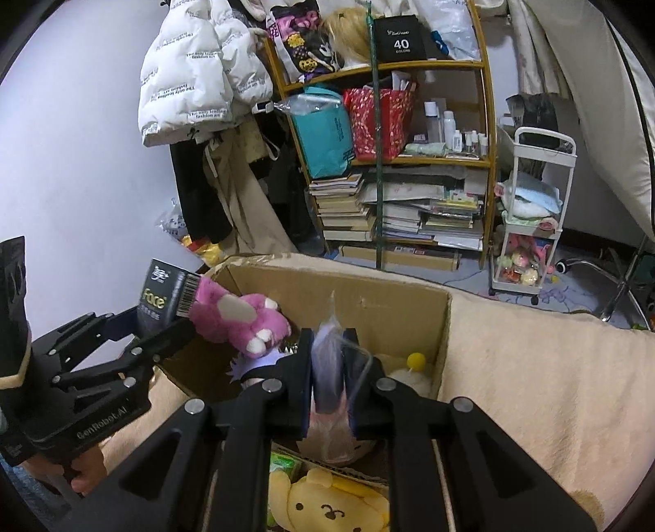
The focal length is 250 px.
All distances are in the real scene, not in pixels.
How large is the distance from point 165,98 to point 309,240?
90.5 cm

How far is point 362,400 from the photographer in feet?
0.245

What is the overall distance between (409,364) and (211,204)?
0.946 metres

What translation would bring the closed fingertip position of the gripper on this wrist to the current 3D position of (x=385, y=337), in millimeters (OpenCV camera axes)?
(57, 29, 112)

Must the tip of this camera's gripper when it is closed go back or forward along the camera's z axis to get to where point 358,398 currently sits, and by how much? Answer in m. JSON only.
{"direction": "back", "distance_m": 0.054}

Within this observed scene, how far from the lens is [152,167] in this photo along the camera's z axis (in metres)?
0.868

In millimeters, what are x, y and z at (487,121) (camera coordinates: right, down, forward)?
(497, -465, 560)

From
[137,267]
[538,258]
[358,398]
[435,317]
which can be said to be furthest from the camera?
[137,267]

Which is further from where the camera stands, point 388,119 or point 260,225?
point 260,225

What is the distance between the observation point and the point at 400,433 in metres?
0.055

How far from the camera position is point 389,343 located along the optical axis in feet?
0.800

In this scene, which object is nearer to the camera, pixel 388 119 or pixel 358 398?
pixel 358 398

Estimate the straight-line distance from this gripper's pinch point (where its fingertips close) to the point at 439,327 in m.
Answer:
0.121

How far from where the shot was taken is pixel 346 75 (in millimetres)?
619

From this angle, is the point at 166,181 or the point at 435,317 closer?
the point at 435,317

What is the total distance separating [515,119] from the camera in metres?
0.477

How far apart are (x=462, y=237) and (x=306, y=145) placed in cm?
65.3

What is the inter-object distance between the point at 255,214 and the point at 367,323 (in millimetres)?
888

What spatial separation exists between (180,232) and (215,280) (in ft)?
2.870

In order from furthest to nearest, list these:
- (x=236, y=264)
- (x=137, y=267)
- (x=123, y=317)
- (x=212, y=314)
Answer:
(x=137, y=267)
(x=236, y=264)
(x=212, y=314)
(x=123, y=317)

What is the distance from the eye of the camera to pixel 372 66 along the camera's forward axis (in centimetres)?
54.8

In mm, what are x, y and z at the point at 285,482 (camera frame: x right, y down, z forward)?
(-31, 162, 142)

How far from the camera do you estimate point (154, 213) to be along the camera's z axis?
933 millimetres

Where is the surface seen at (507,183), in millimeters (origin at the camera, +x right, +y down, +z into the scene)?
(548, -268, 588)

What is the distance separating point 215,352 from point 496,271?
863mm

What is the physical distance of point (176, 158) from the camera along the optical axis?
767 mm

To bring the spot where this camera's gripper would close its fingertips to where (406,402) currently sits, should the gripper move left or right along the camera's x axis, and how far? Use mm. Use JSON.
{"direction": "right", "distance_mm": 24}
